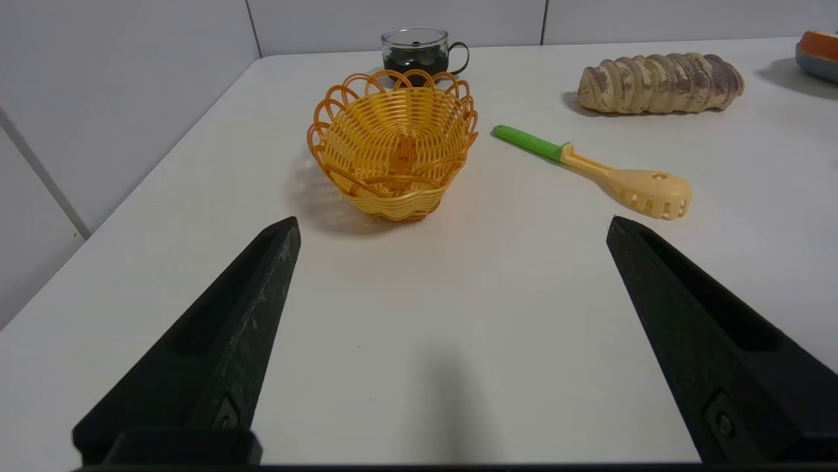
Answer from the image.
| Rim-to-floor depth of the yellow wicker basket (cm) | 4 centimetres |
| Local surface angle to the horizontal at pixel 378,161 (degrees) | 12 degrees |
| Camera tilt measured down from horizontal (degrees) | 40 degrees |
